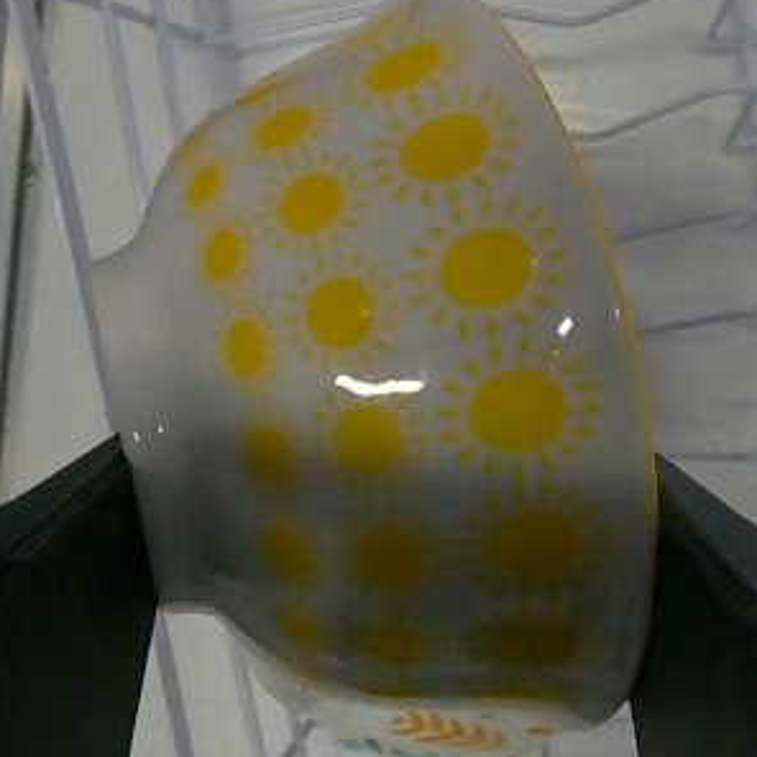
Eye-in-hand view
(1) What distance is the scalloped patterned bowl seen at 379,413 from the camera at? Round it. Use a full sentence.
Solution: The estimated depth of the scalloped patterned bowl seen at 379,413 from the camera is 11 centimeters.
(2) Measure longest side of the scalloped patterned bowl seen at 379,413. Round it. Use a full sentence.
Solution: Judging from the image, the scalloped patterned bowl seen at 379,413 is about 9 centimeters long.
